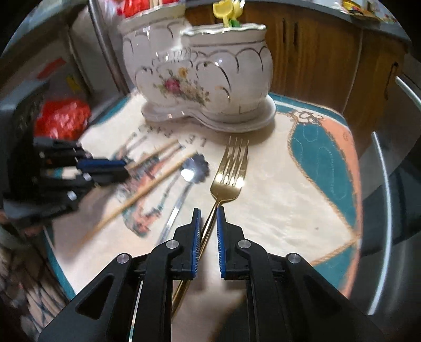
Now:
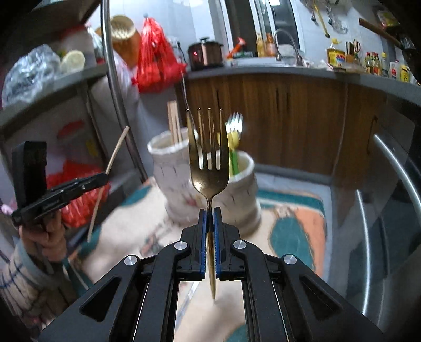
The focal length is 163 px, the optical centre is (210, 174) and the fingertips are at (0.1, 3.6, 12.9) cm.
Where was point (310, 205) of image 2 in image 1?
[337, 119]
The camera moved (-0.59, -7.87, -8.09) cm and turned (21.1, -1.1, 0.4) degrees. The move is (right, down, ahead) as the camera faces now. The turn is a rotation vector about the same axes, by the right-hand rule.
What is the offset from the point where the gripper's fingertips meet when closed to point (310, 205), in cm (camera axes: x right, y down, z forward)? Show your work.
Same point in image 1: (337, 119)
Lens distortion: too large to triangulate
Estimated depth ≈ 27.9 cm
Right of the camera ≈ 20.2 cm
Down from the camera ≈ 6.3 cm
Offset = (right, down, depth) - fingertips = (20.2, 6.3, 27.9) - (0.1, 3.6, 12.9) = (20.1, 2.7, 15.0) cm
If I closed now, would that point be between the fingertips? no
